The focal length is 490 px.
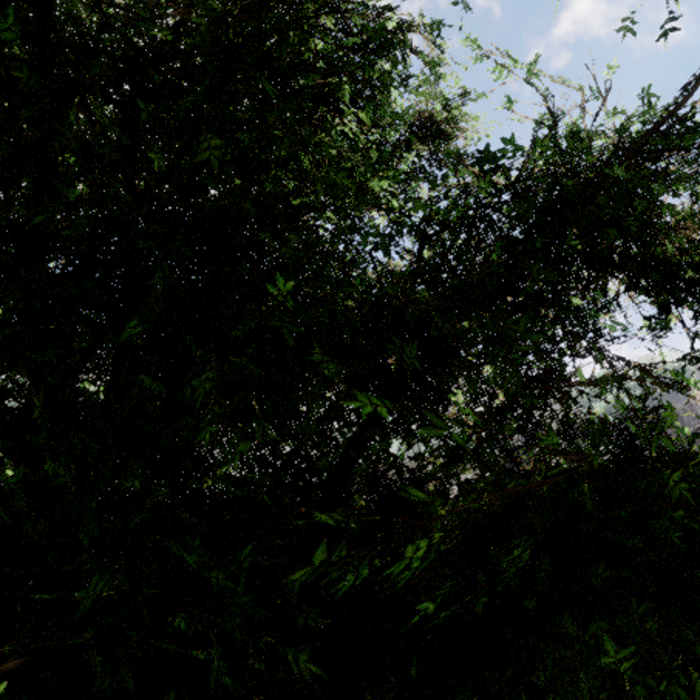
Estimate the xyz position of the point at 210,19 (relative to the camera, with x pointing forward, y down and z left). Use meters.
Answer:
(1.62, -1.15, 0.48)

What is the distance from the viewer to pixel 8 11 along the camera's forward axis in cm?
135

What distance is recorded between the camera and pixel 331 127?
2.12 m

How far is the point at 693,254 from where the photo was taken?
3.21m

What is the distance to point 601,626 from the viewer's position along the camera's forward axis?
1974 millimetres

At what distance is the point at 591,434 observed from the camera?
6.11ft

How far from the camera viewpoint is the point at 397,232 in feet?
8.62

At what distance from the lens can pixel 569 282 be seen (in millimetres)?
3332

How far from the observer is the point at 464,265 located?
2.36m

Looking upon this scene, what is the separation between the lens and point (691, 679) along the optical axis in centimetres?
175

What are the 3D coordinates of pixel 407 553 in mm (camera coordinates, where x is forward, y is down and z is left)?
(1158, 454, -131)
